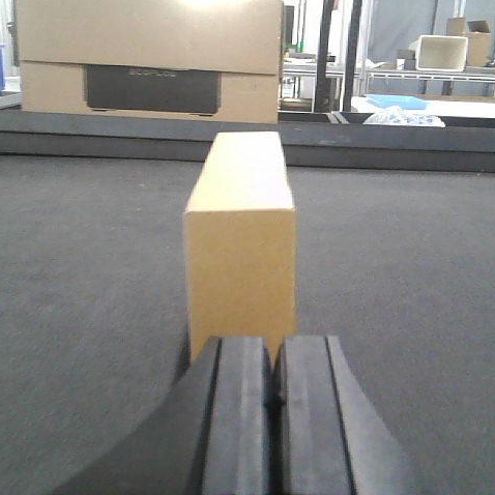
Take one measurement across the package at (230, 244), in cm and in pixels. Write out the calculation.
Physical size ≈ 5.6 cm
Edges: (185, 246), (295, 243)
Apparent size = √((295 − 185)² + (246 − 243)²) = 110 px
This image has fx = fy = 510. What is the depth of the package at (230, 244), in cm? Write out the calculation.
Depth = focal length × physical size / apparent size = 510 × 5.6 / 110 = 26.0 cm
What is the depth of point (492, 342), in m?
0.42
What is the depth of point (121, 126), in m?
0.92
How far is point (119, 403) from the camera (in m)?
0.33
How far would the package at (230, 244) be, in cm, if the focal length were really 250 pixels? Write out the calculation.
Depth = focal length × physical size / apparent size = 250 × 5.6 / 110 = 12.7 cm
